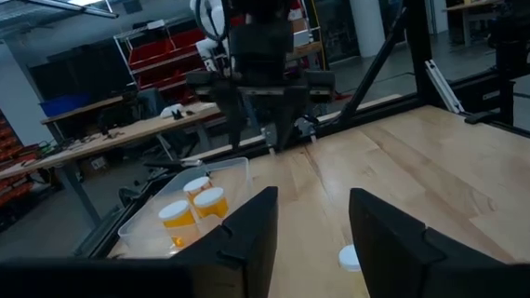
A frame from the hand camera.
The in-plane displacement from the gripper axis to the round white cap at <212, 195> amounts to 0.131 metres left and 0.159 metres down.
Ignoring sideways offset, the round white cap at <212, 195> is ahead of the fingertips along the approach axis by 0.305 metres.
